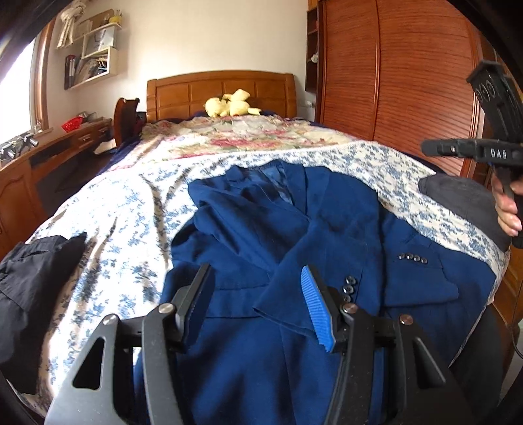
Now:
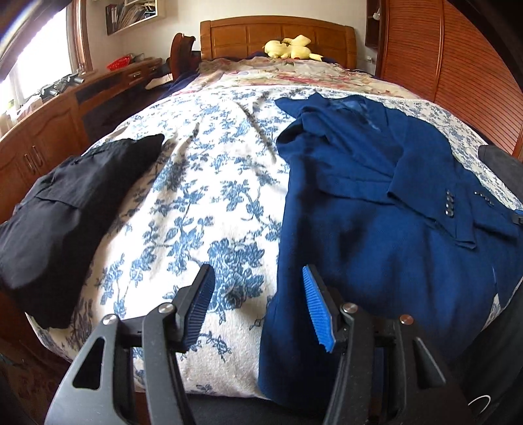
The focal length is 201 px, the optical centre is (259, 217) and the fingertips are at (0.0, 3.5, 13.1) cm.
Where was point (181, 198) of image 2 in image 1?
[91, 309]
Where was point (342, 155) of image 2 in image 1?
[229, 255]
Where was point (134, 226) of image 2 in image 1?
[61, 331]
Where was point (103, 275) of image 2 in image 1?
[49, 364]
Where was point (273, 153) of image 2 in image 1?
[167, 257]
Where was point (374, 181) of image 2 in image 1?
[250, 288]
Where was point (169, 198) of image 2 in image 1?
[83, 310]
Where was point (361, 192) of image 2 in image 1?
[228, 307]
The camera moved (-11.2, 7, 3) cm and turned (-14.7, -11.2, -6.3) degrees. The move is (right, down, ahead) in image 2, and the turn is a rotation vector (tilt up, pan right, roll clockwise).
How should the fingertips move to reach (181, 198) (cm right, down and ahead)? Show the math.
Match in image 1: (91, 309)
Lens distortion: too large to triangulate
Depth: about 21.6 cm
Right of the camera: about -8.9 cm
Down from the camera: about -2.1 cm
From the fingertips = (right, down, depth) - fingertips = (-8.9, -2.1, 21.6) - (0.0, 3.5, 13.1) = (-8.9, -5.6, 8.5) cm
Is that point where the fingertips would close? no
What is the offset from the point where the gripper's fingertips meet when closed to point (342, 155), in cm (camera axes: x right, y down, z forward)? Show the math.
Match in image 1: (229, 255)
Lens distortion: too large to triangulate
Depth: about 27.1 cm
Right of the camera: about 12.4 cm
Down from the camera: about -9.1 cm
From the fingertips = (right, down, depth) - fingertips = (12.4, -9.1, 27.1) - (0.0, 3.5, 13.1) = (12.4, -12.6, 14.0) cm
Is that point where the fingertips would close? no
